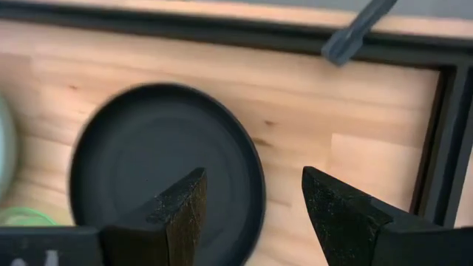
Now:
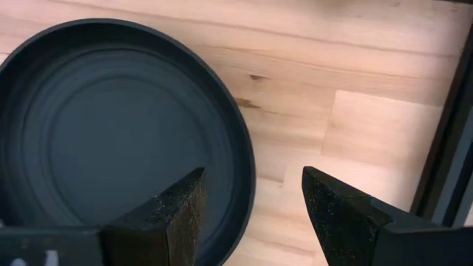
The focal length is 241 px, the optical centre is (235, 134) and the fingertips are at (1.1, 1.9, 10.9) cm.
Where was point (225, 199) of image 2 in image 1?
[243, 219]
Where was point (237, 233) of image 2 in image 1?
[249, 246]
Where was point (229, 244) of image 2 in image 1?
[245, 257]
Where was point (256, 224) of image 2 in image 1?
[269, 243]
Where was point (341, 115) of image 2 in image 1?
[338, 154]
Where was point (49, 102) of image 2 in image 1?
[119, 137]
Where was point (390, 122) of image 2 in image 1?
[379, 161]
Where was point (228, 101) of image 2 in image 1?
[245, 138]
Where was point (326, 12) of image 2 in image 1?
[325, 76]
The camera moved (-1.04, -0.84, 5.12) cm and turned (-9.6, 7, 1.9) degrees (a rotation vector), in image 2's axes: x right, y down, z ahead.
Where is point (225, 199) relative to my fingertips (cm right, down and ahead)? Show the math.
Same point in image 1: (243, 219)
Lens distortion: small
Without the rotation = (243, 219) rotated by (9.6, -7, -1.9) degrees = (216, 176)
Shift in y = 176 − 199 = -23 px
Pixels from centre = 176 − 134 = 42 px
Depth = (focal length × move down − pixels from centre × move ahead) / shift = (241 × (-0.84) − 42 × 5.12) / (-23) = (-202.44 − 215.04) / (-23) = -417.48 / (-23) = 18.2 cm
Right of the camera = (x − centre x) × depth / focal length = (225 − 235) × 18.2 / 241 = -0.8 cm
Down from the camera = (y − centre y) × depth / focal length = (199 − 134) × 18.2 / 241 = 4.9 cm
From the fingertips = (right, down, depth) − fingertips = (-0.8, 4.9, 18.2) − (1.1, 1.9, 10.9) = (-1.9, 3.0, 7.3) cm
Between the fingers? no
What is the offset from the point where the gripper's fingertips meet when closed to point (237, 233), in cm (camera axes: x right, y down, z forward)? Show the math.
Same point in image 1: (249, 246)
Lens distortion: small
Without the rotation = (249, 246) rotated by (9.6, -7, -1.9) degrees = (222, 200)
Shift in y = 200 − 233 = -33 px
Pixels from centre = 200 − 134 = 66 px
Depth = (focal length × move down − pixels from centre × move ahead) / shift = (241 × (-0.84) − 66 × 5.12) / (-33) = (-202.44 − 337.92) / (-33) = -540.36 / (-33) = 16.4 cm
Right of the camera = (x − centre x) × depth / focal length = (237 − 235) × 16.4 / 241 = 0.1 cm
Down from the camera = (y − centre y) × depth / focal length = (233 − 134) × 16.4 / 241 = 6.7 cm
From the fingertips = (right, down, depth) − fingertips = (0.1, 6.7, 16.4) − (1.1, 1.9, 10.9) = (-1.0, 4.8, 5.5) cm
Between the fingers? no
